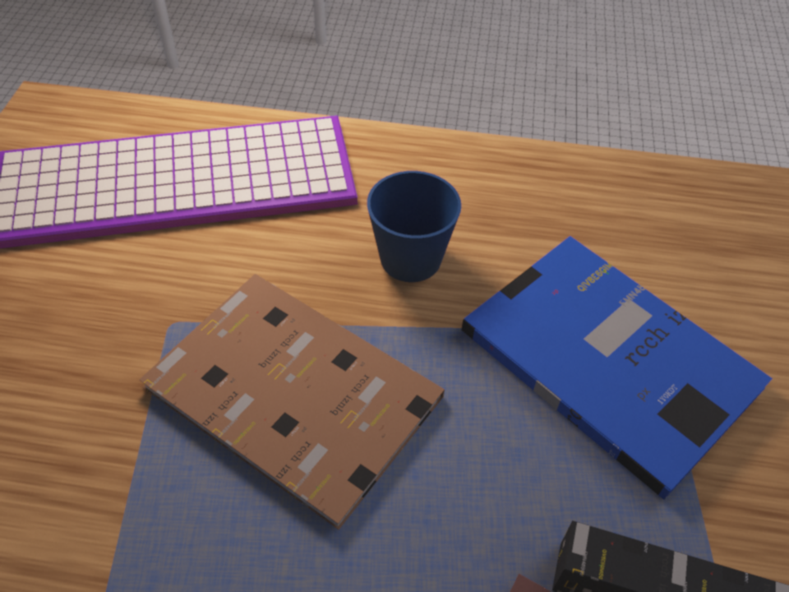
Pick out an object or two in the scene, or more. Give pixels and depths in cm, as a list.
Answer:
- keyboard (173, 180): 79.0 cm
- cup (412, 215): 74.9 cm

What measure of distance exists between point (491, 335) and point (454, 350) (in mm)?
36

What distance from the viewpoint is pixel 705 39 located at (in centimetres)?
207.8

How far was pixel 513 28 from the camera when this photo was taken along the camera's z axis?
2.087m

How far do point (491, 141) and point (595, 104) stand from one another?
1141 millimetres

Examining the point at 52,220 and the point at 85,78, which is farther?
the point at 85,78

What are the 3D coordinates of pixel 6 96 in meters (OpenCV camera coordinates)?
(-0.924, -0.475, 1.860)

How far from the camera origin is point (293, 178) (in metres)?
0.792

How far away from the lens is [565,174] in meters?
0.830

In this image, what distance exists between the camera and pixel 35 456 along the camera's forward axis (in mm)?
614

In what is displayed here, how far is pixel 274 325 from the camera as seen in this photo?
2.239 feet

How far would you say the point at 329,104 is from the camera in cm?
187.0

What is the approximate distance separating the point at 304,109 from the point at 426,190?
1.206 metres

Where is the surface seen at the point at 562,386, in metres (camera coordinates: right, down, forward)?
(0.139, 0.075, 0.646)

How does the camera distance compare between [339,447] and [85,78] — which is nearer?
[339,447]

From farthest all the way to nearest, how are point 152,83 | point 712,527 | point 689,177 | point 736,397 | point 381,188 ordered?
1. point 152,83
2. point 689,177
3. point 381,188
4. point 736,397
5. point 712,527

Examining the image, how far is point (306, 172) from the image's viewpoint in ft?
2.632

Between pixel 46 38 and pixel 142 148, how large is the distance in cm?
144.6
